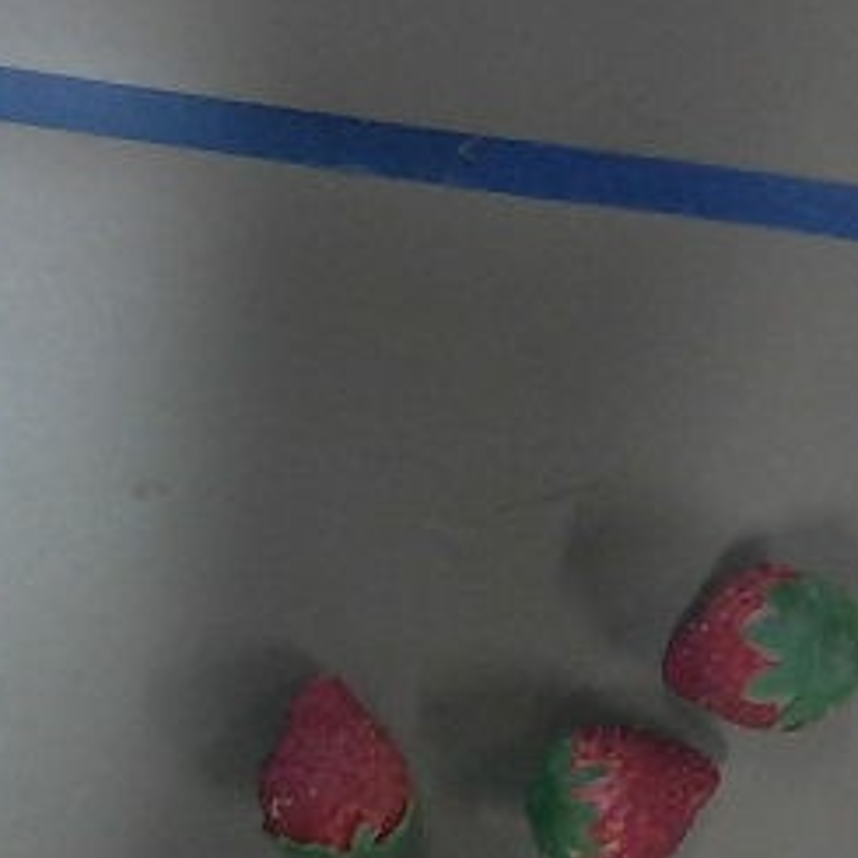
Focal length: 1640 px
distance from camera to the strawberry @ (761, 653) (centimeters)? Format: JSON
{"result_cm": 29.8}
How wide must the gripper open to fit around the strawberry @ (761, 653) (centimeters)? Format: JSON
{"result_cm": 3.1}
